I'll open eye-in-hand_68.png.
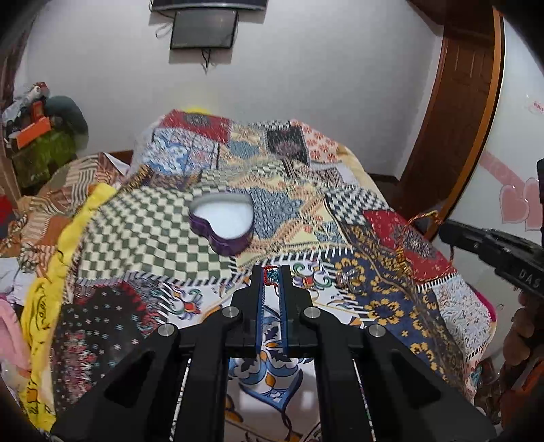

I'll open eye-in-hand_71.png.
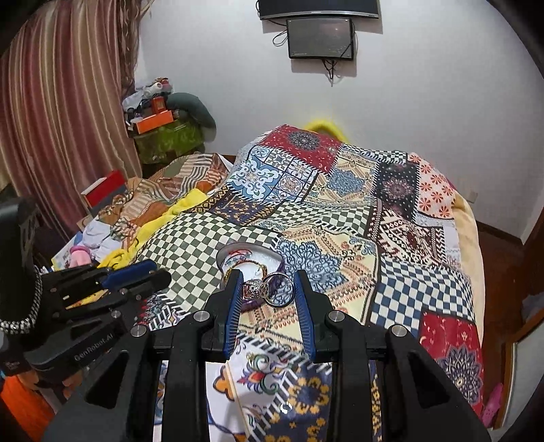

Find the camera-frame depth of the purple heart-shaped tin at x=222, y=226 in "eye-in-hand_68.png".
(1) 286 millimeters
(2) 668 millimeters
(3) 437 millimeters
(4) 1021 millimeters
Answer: 1
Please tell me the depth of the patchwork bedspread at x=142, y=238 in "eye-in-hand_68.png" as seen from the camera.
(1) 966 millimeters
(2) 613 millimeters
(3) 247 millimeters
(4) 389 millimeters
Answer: 3
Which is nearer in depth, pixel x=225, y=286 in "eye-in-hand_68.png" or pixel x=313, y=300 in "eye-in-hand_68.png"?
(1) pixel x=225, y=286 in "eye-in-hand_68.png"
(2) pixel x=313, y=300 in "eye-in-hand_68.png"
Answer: 2
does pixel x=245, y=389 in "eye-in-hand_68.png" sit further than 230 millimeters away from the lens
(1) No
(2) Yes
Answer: 1
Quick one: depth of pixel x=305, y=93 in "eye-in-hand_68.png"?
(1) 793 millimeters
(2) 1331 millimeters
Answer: 2
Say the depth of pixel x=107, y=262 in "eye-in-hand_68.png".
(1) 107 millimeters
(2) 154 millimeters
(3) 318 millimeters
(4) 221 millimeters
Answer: 4
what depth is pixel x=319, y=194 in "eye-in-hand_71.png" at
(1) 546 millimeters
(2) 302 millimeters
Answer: 1
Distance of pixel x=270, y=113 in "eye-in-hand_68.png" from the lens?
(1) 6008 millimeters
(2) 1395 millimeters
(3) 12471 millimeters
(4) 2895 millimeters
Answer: 2
